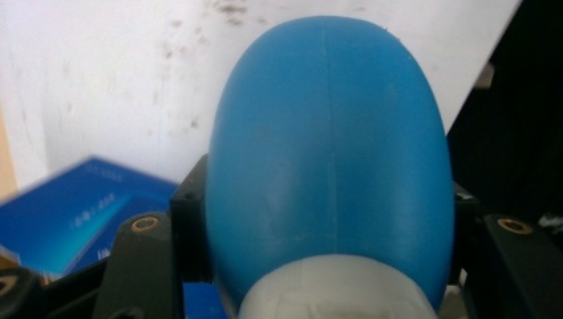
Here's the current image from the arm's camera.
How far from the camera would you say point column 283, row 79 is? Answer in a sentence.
In this image, the depth of point column 283, row 79 is roughly 7.3 cm.
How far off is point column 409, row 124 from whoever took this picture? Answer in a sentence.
The distance between the lens and point column 409, row 124 is 6.9 cm.
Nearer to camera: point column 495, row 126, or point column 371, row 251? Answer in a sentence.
Looking at point column 495, row 126 and point column 371, row 251, what sits nearer the lens is point column 371, row 251.
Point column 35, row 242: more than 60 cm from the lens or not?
no
